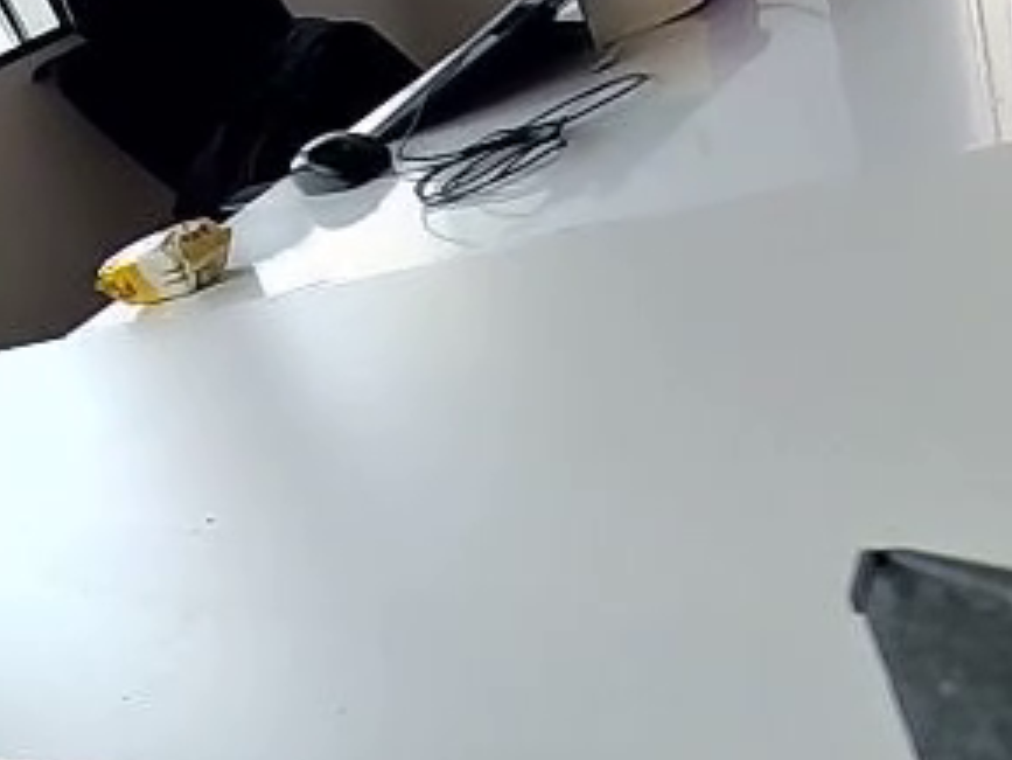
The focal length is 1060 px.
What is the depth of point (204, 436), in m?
0.514
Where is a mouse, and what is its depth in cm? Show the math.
Location: (337, 162)
Endpoints: (295, 161), (390, 161)
Apparent size = 390 − 295 = 95 px
True size ≈ 8.0 cm
Depth = focal length × true size ÷ apparent size = 1060 × 8.0 ÷ 95 = 89.3 cm
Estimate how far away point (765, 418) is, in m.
0.326
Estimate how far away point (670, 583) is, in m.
0.281
